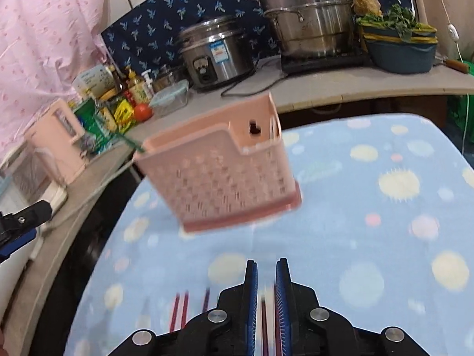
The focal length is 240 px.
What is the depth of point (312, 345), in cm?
6.7
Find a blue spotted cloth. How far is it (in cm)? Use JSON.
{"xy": [142, 40], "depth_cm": 85.7}
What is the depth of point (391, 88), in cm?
47.1
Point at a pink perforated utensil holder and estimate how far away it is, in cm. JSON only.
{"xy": [218, 168], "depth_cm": 27.9}
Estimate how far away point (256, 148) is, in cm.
26.6
